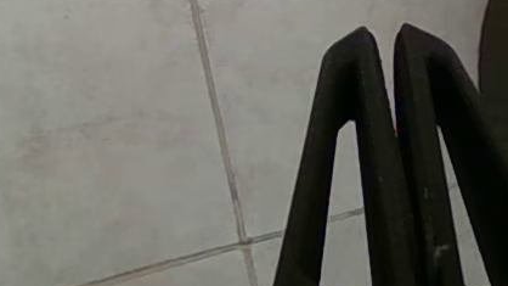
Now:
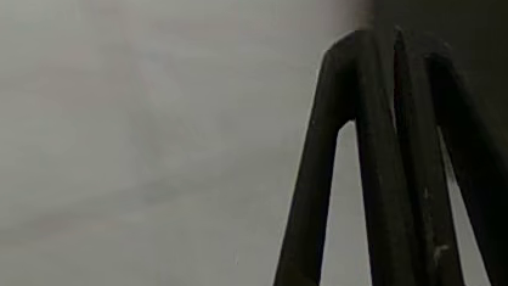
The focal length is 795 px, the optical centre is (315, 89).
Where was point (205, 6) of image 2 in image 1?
[306, 57]
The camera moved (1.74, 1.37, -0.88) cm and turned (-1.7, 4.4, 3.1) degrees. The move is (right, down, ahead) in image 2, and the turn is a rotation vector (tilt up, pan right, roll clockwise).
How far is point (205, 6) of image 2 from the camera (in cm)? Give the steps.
Same point in image 1: (306, 57)
Lens distortion: small
Without the rotation = (306, 57) rotated by (1.7, -4.4, -3.1) degrees = (242, 35)
Parallax in x = 242 - 205 = 37 px
Pixels from centre = 242 - 315 = -73 px
Depth = (focal length * move right - pixels from centre * move ahead) / parallax = (795 * 1.74 - (-73) * (-0.88)) / 37 = (1383.3 - 64.24) / 37 = 1319.06 / 37 = 35.7 cm
